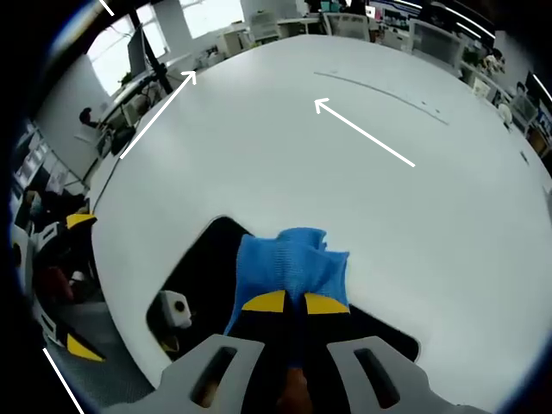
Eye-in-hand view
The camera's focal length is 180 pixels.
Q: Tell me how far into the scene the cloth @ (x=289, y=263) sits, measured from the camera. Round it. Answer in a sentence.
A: The distance between the lens and the cloth @ (x=289, y=263) is 11 cm.
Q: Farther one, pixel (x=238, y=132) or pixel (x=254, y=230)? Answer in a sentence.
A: Given pixel (x=238, y=132) and pixel (x=254, y=230), the farther one from the lens is pixel (x=238, y=132).
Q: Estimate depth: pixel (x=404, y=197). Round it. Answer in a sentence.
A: The scene depth at pixel (x=404, y=197) is 16 cm.
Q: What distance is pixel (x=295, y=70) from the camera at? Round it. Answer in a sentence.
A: Looking through the camera, pixel (x=295, y=70) is about 33 cm away.
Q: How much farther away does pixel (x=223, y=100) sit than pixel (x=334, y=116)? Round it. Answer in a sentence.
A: The camera's distance to pixel (x=223, y=100) is greater than its distance to pixel (x=334, y=116) by 7 cm.
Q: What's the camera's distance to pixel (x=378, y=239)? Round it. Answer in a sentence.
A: In this image, the depth of pixel (x=378, y=239) is roughly 14 cm.
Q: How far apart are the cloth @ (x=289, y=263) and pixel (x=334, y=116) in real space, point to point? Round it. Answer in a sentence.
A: A straight line from the cloth @ (x=289, y=263) to pixel (x=334, y=116) would be 21 cm long.
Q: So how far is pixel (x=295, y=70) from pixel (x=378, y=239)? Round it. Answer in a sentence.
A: Pixel (x=378, y=239) lies at a distance from pixel (x=295, y=70) of about 40 cm.
